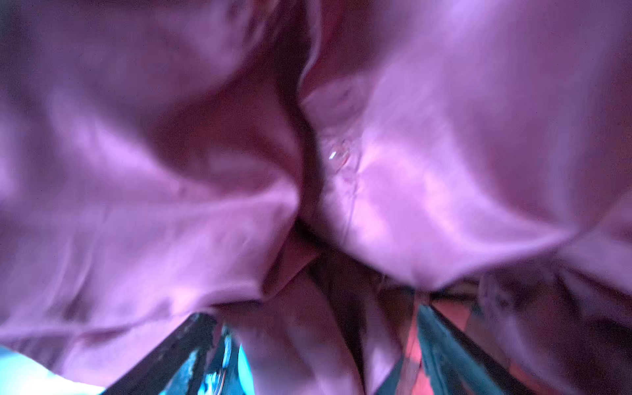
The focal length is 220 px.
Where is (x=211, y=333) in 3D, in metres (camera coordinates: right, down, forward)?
(-0.043, 0.056, 0.095)

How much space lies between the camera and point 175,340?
73mm

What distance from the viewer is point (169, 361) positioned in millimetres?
69

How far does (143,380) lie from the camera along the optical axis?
0.060m

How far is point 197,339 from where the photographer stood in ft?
0.274

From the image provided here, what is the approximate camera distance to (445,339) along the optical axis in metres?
0.077

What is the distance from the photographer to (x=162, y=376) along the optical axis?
6.6 centimetres

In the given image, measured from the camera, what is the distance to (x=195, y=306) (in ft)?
0.359

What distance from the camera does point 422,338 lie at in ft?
0.301

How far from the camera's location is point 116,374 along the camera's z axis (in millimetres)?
118
